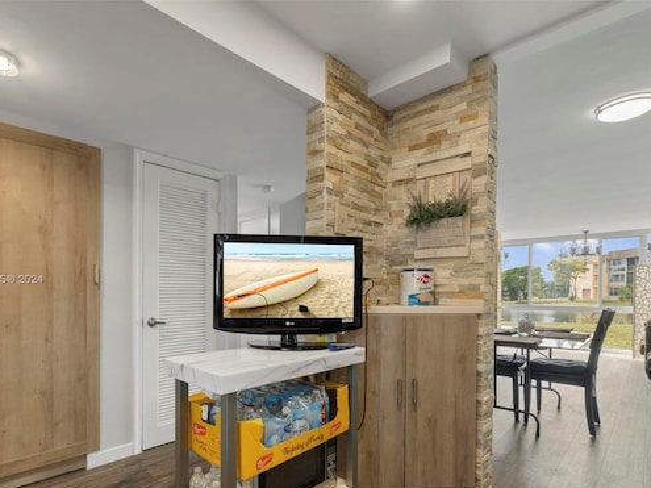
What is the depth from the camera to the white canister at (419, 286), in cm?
217.6
